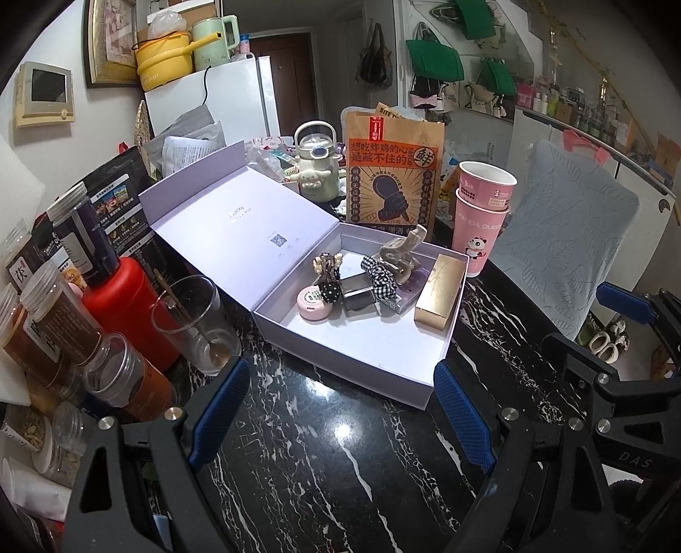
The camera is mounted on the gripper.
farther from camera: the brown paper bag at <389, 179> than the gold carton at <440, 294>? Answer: Yes
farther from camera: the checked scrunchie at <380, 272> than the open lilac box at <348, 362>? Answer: Yes
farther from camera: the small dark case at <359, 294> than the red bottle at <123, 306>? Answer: Yes
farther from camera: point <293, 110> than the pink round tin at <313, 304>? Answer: Yes
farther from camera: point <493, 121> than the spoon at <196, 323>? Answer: Yes
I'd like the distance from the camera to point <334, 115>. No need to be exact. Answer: 115 inches
